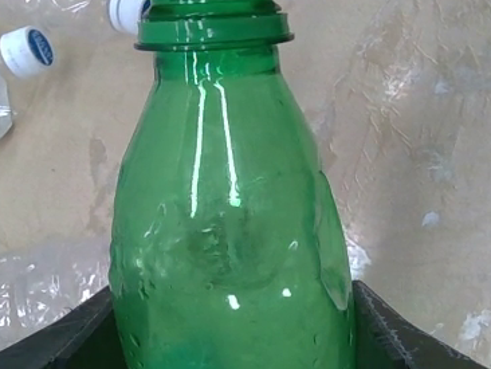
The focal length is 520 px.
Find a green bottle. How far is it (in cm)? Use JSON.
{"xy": [230, 278], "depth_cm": 9.8}
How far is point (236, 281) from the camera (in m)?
0.10
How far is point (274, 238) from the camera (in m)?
0.10
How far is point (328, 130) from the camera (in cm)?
31.2
